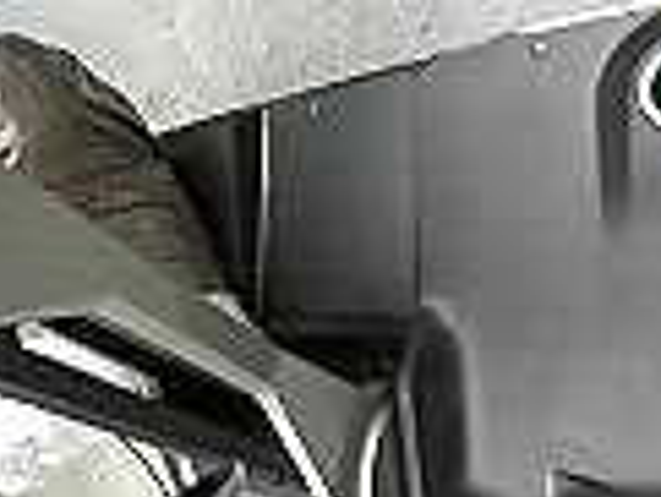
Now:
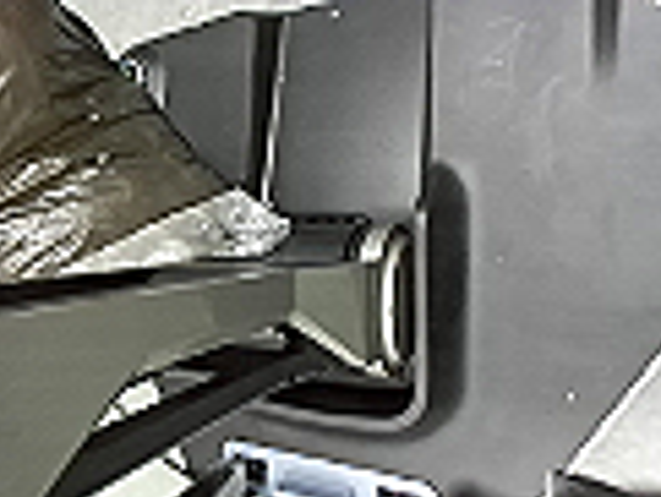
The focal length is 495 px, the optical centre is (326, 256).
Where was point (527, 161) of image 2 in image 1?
[528, 311]
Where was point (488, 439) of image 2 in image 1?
out of view
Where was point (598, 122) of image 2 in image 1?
[610, 271]
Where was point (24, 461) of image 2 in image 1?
out of view
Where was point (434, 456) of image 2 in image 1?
out of view
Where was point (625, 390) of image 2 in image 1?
out of view
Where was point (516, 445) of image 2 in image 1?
out of view
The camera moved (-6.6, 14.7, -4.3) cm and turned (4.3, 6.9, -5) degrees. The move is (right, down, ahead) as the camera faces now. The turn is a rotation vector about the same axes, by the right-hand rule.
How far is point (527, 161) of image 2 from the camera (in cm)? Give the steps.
In image 1: (528, 311)
Lens distortion: small
Corrected for the turn = (528, 311) rotated by (-4.3, -6.9, 5) degrees = (457, 360)
Disparity in y = 360 - 161 = 199 px
Pixels from centre = 360 - 256 = 104 px
Depth = (focal length × move down - pixels from centre × move ahead) / disparity = (495 × 14.7 - 104 × (-4.3)) / 199 = (7276.5 - (-447.2)) / 199 = 7723.7 / 199 = 38.8 cm
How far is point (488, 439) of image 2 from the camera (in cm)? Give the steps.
In image 1: out of view, so can't triangulate
Depth ≈ 38.8 cm
